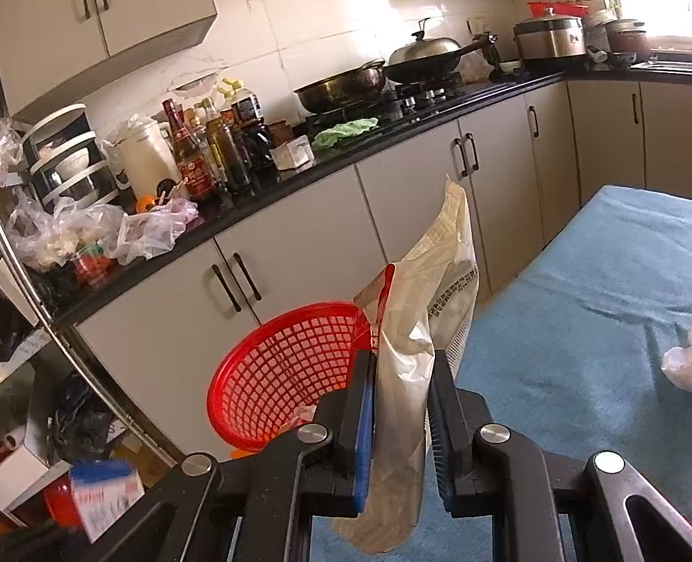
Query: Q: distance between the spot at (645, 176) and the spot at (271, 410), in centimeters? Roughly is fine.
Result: roughly 165 cm
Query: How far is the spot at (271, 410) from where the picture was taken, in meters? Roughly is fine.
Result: roughly 0.44 m
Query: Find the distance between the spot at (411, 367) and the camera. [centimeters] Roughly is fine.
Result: roughly 10 cm
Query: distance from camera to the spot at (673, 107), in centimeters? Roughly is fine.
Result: roughly 90 cm
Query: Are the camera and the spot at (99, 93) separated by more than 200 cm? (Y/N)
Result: N
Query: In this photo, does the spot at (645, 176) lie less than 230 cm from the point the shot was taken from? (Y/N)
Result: Y
